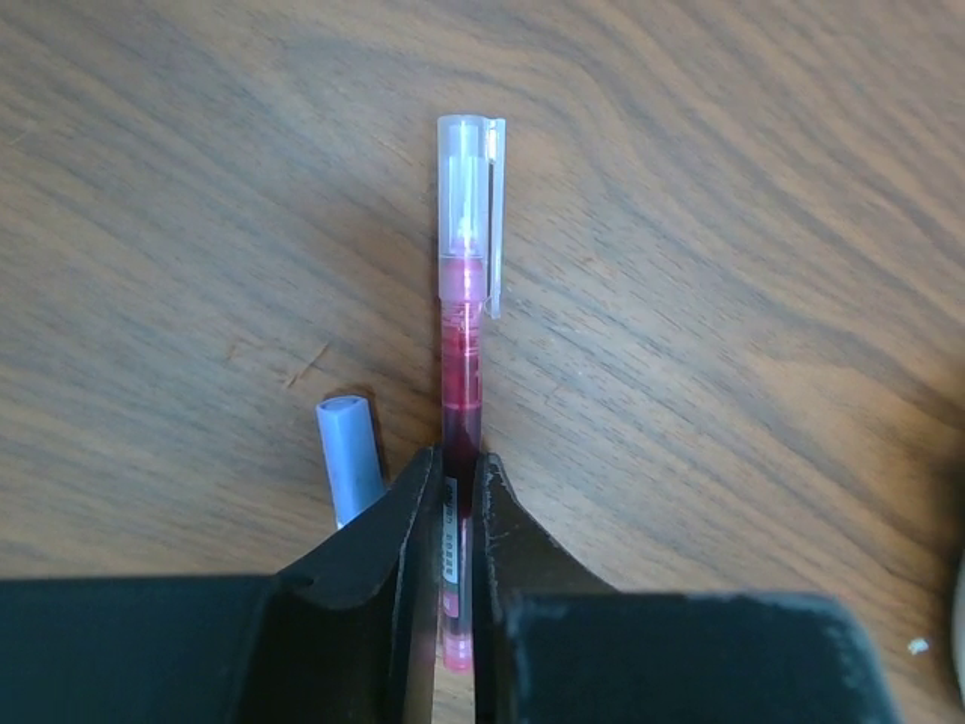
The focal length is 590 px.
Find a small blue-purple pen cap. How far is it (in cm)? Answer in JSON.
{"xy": [347, 433], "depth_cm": 13.7}
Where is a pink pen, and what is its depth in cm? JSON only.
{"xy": [471, 139], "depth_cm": 12.8}
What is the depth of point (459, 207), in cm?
13.1
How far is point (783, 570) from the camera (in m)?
0.177
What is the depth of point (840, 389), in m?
0.164
